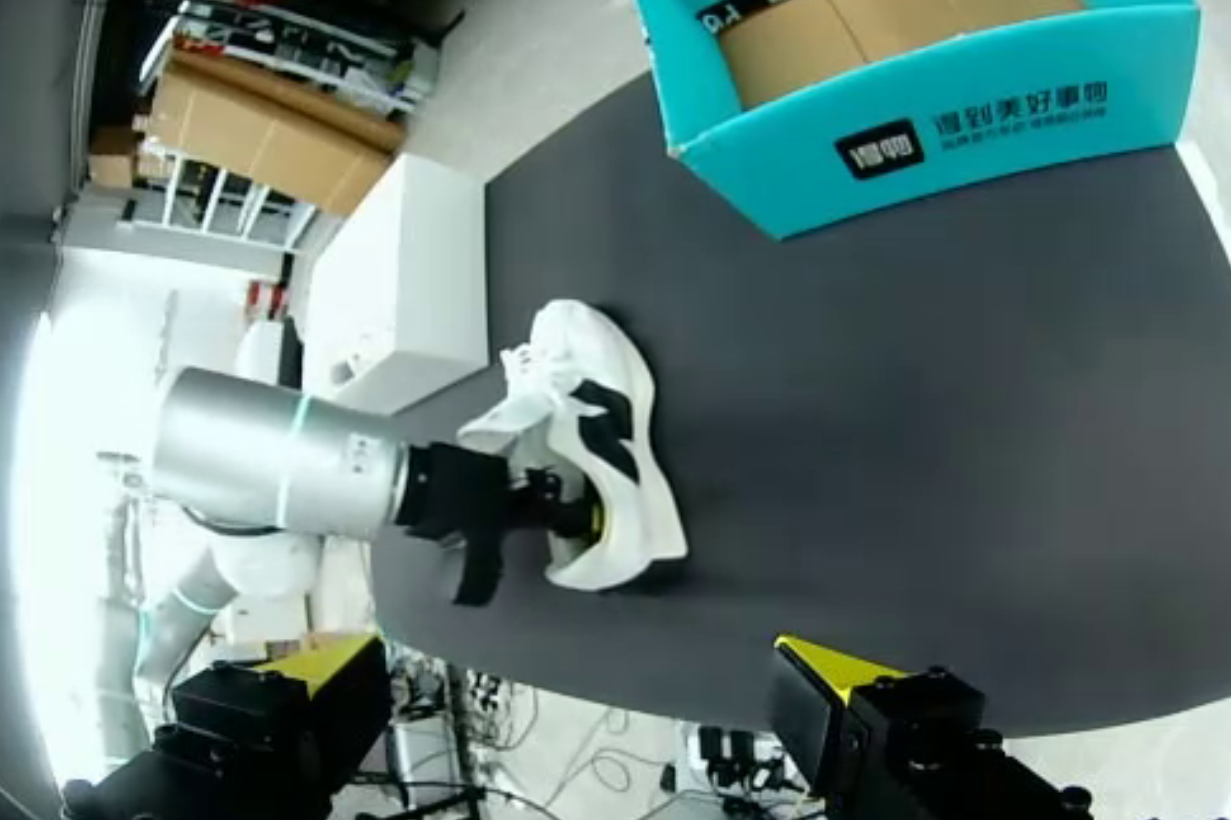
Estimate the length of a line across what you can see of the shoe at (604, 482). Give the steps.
True size ≈ 23.3 cm
Opposite edges: (518, 347), (656, 563)
Apparent size = √((656 − 518)² + (563 − 347)²) = 256 px
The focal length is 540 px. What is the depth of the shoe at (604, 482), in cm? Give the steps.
Distance from the camera = focal length × true size / apparent size = 540 × 23.3 / 256 = 49.1 cm
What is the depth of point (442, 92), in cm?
269.4
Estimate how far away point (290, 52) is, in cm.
225.7
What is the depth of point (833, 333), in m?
0.380
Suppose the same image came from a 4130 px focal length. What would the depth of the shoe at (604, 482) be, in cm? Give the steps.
Distance from the camera = focal length × true size / apparent size = 4130 × 23.3 / 256 = 375.9 cm
